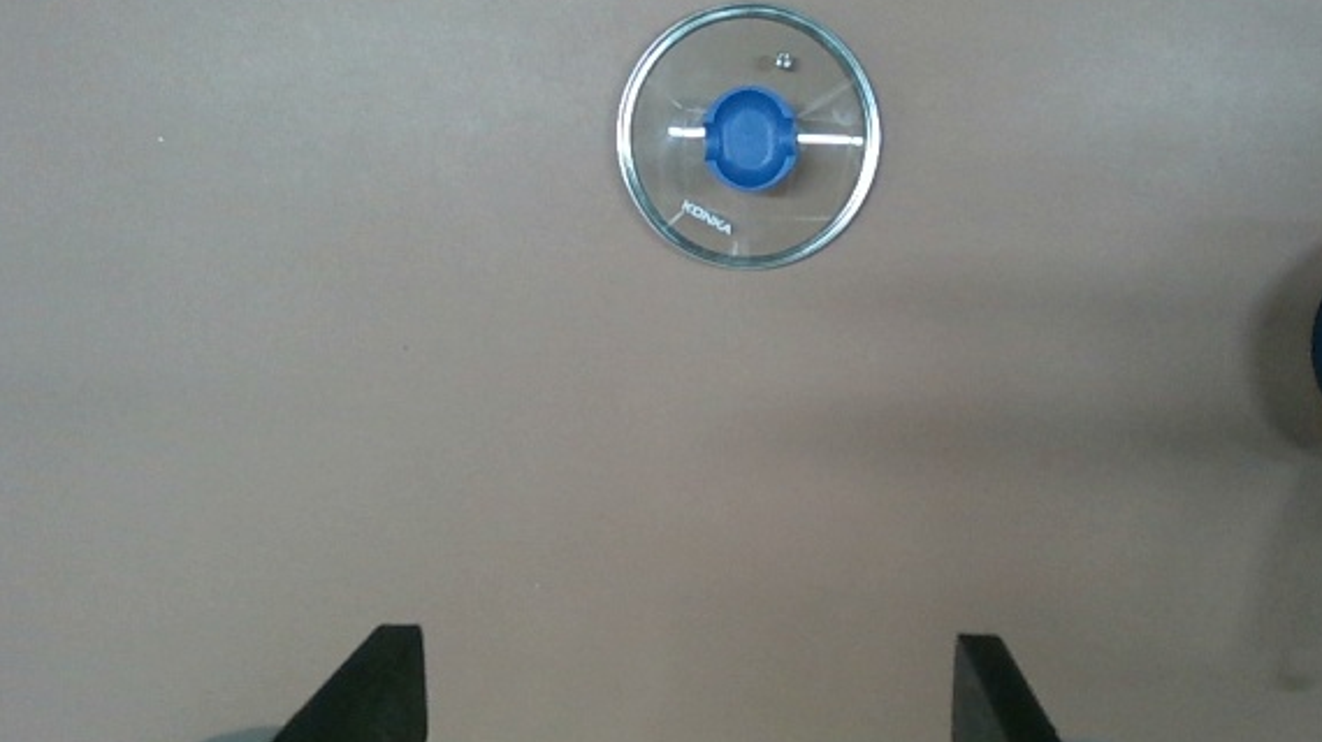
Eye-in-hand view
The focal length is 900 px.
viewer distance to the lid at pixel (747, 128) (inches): 21.5
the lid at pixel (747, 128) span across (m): 0.174
